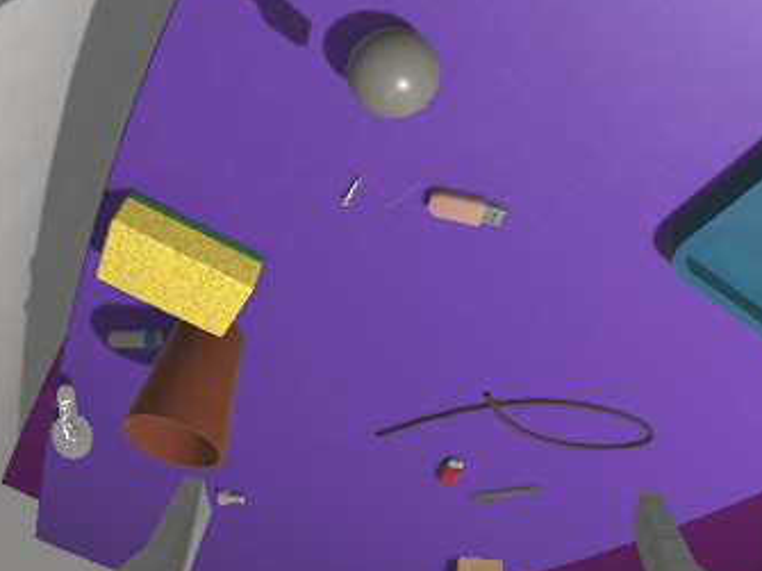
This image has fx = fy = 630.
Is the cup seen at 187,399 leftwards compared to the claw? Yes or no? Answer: Yes.
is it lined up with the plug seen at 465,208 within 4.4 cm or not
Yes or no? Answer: Yes.
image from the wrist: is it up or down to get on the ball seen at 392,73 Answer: Up.
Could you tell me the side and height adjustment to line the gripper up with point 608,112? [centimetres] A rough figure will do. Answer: 9 cm right, then 6 cm up.
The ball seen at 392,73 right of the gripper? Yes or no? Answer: No.
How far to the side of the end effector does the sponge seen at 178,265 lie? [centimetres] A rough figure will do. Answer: 16 cm left.
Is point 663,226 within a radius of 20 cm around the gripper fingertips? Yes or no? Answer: No.
